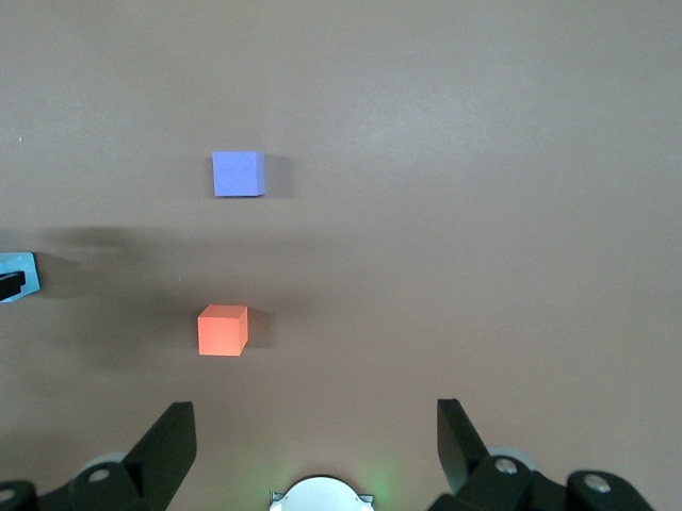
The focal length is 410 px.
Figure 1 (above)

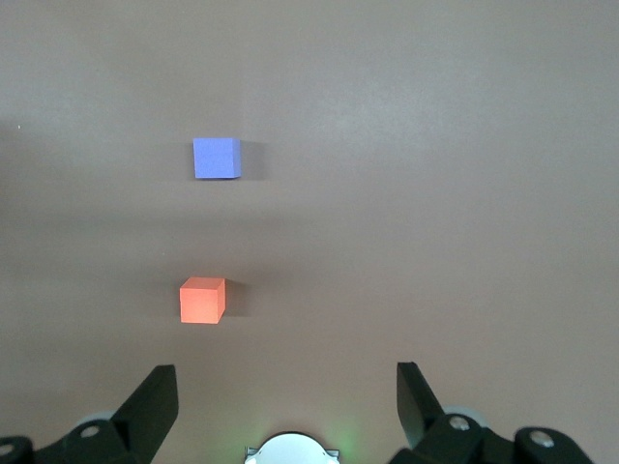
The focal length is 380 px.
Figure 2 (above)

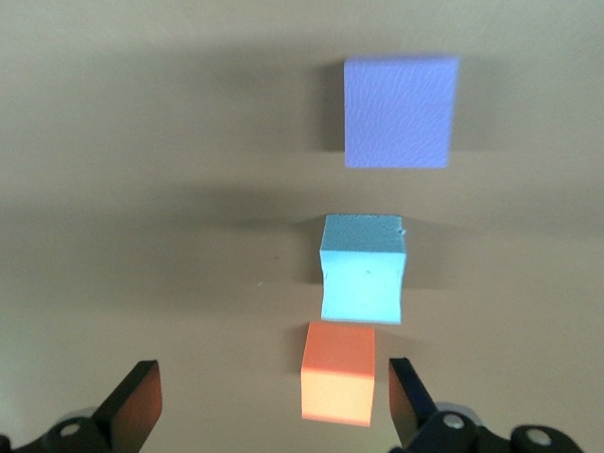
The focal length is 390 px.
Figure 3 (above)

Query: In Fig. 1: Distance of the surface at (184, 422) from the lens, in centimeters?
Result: Depth: 14.2 cm.
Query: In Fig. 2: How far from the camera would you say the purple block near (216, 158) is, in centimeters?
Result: It's 56.6 cm away.
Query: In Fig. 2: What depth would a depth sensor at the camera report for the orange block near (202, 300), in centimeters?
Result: 61.1 cm from the camera.
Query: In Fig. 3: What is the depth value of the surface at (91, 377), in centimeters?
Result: 48.2 cm.
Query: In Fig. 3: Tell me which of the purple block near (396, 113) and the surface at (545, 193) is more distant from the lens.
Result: I'd go with the surface at (545, 193).
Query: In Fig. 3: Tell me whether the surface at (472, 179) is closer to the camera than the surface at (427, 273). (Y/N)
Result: Y
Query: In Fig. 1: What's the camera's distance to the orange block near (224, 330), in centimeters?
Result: 61.1 cm.
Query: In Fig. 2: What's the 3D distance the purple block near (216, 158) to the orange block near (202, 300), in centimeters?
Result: roughly 23.0 cm
